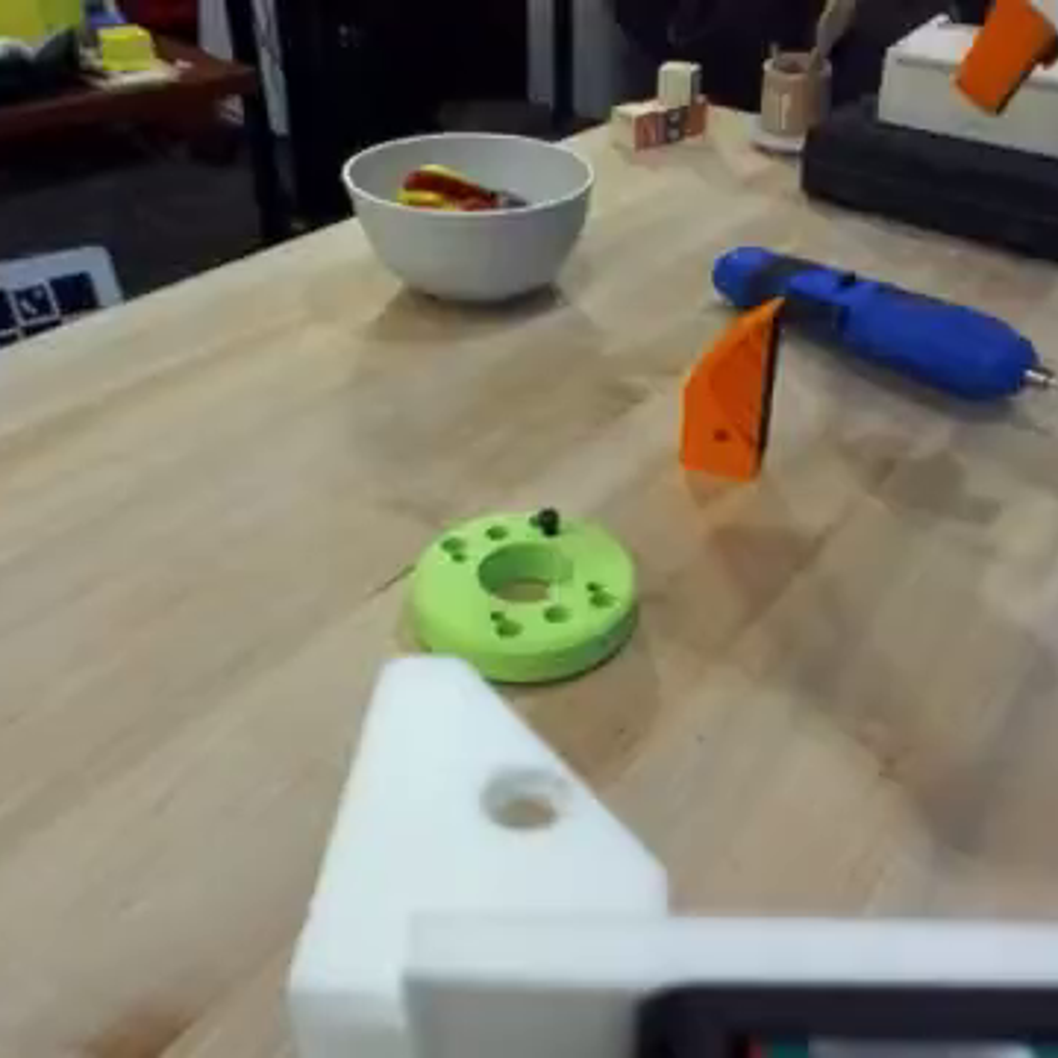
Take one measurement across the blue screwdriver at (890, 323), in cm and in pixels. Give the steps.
Actual size ≈ 4.0 cm
Edges: (878, 362), (901, 293)
Size in pixels = √((901 − 878)² + (362 − 293)²) = 73 px
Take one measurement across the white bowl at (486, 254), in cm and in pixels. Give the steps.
Actual size ≈ 12.8 cm
Edges: (360, 217), (583, 217)
Size in pixels = 583 − 360 = 223 px
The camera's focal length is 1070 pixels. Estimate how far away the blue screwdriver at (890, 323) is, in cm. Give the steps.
Distance = focal length × actual size / size in pixels = 1070 × 4.0 / 73 = 58.6 cm
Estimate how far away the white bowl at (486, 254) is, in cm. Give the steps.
Distance = focal length × actual size / size in pixels = 1070 × 12.8 / 223 = 61.4 cm
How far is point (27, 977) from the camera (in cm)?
30.0
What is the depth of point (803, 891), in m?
0.336
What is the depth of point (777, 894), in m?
0.335
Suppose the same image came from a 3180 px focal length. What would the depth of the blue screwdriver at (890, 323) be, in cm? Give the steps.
Distance = focal length × actual size / size in pixels = 3180 × 4.0 / 73 = 174.2 cm
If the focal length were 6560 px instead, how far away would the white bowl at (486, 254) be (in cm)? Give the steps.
Distance = focal length × actual size / size in pixels = 6560 × 12.8 / 223 = 376.5 cm
